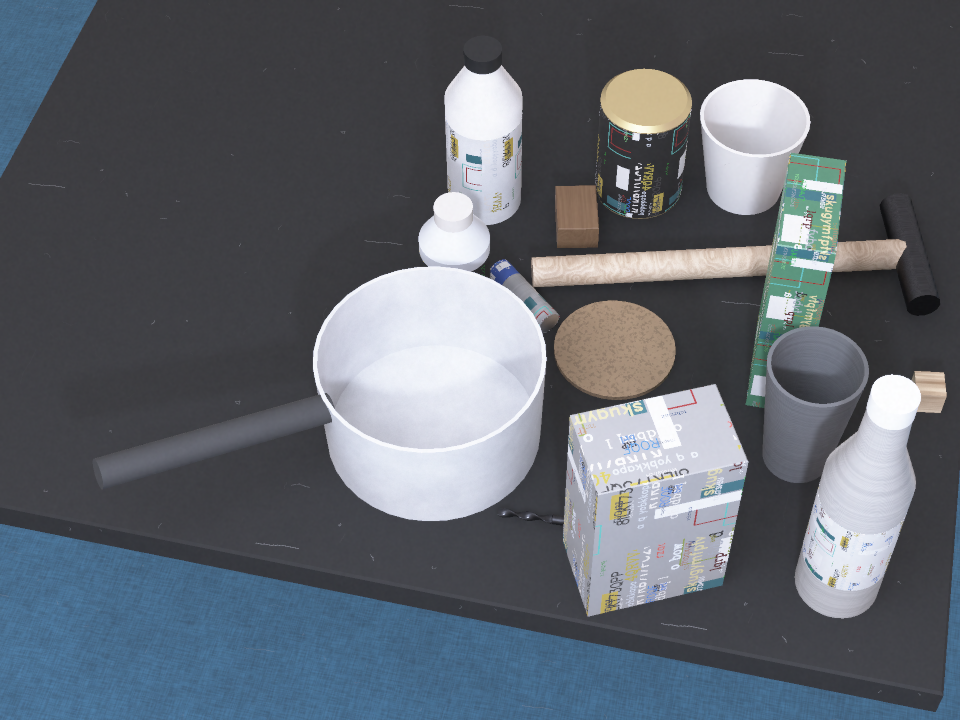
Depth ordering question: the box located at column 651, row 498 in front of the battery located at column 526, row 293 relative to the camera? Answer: yes
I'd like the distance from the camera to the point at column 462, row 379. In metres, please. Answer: 1.3
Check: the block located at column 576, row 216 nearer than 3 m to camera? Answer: yes
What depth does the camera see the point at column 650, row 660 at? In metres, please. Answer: 2.1
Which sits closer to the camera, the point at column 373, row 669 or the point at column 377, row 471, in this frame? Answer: point at column 377, row 471
